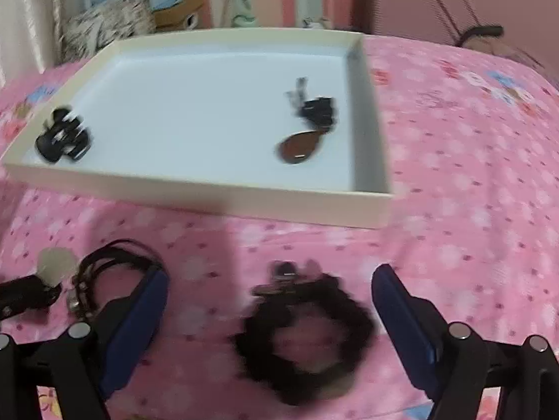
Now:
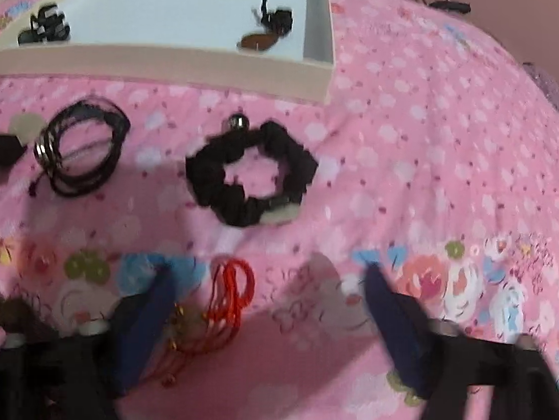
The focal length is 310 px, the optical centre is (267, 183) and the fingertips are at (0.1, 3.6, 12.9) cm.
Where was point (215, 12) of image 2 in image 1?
[248, 102]
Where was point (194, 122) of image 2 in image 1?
[237, 268]
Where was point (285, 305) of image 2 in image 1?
out of view
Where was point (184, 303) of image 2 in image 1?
out of view
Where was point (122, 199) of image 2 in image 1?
[169, 366]
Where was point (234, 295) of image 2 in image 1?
out of view
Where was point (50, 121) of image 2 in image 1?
[80, 265]
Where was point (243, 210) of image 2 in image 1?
[298, 389]
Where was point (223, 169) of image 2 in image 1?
[274, 336]
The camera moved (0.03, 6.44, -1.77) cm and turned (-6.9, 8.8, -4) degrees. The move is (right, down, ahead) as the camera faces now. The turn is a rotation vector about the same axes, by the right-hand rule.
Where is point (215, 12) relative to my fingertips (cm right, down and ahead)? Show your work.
In image 1: (248, 102)
Lens distortion: too large to triangulate
Estimated depth ≈ 28.1 cm
Right of the camera ≈ -5.3 cm
Down from the camera ≈ -17.5 cm
From the fingertips = (right, down, depth) - fingertips = (-5.3, -17.5, 28.1) - (0.1, 3.6, 12.9) = (-5.4, -21.1, 15.2) cm
If I closed now, would that point be between the fingertips? no
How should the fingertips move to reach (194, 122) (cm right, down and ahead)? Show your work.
In image 1: (237, 268)
Lens distortion: small
Corrected for the turn = (237, 268) rotated by (6.9, -8.8, 4) degrees = (185, 227)
Disparity in y = 227 - 122 = 105 px
Pixels from centre = 227 - 183 = 44 px
Depth = (focal length × move down - pixels from centre × move ahead) / disparity = (310 × 6.44 - 44 × (-1.77)) / 105 = (1996.4 - (-77.88)) / 105 = 2074.28 / 105 = 19.8 cm
Right of the camera ≈ -4.8 cm
Down from the camera ≈ -4.0 cm
From the fingertips = (right, down, depth) - fingertips = (-4.8, -4.0, 19.8) - (0.1, 3.6, 12.9) = (-4.9, -7.6, 6.9) cm
If I closed now, would that point be between the fingertips? no
